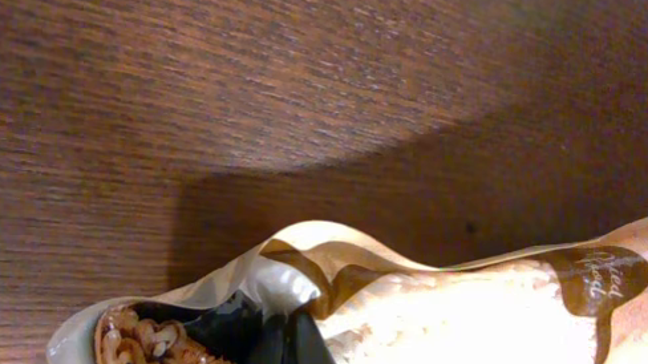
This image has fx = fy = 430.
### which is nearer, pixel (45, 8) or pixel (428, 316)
Pixel (45, 8).

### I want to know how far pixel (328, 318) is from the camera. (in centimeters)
9.6 centimetres.

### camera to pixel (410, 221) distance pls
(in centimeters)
11.1 centimetres.

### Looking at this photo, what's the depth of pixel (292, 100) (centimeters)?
8.9 centimetres.

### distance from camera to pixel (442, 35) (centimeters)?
9.9 centimetres.

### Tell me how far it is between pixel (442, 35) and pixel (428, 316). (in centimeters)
6.7 centimetres.

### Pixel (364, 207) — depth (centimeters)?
10.4 centimetres.

